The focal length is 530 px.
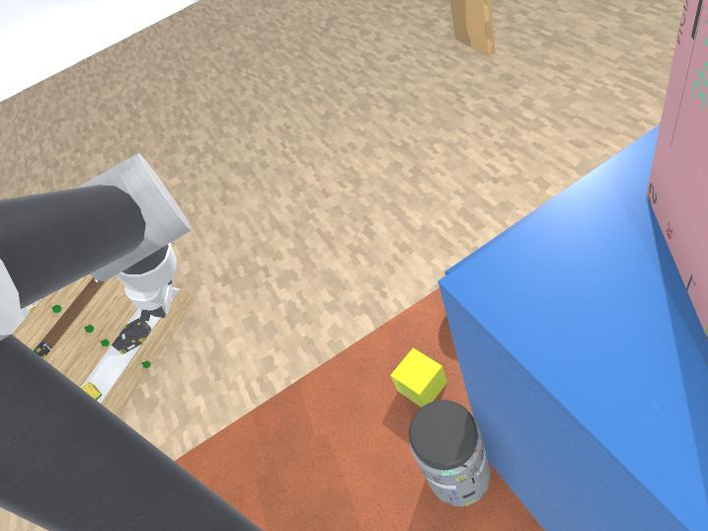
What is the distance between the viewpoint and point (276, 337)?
6.423 ft

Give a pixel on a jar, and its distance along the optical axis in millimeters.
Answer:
(450,452), 488 millimeters

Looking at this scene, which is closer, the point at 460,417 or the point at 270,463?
the point at 460,417

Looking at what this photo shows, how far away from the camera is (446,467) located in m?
0.486

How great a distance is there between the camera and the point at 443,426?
0.505m

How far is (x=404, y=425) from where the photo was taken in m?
0.658

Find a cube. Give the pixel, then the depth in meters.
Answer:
[419, 378], 0.642 meters

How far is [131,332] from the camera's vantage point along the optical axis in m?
2.063

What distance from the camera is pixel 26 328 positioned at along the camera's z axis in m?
1.755

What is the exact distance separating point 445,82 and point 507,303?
8.408ft

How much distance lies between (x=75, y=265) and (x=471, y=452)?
36.8 cm

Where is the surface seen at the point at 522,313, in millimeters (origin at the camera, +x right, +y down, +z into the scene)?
(105, 30, 323)

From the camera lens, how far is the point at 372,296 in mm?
1950

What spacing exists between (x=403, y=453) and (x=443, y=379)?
4.08 inches

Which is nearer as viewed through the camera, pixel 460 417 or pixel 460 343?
pixel 460 343

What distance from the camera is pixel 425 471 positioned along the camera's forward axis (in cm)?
51.3

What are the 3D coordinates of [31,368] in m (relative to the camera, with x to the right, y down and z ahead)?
(-0.141, 0.045, 0.235)

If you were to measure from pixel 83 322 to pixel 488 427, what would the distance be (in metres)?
1.741
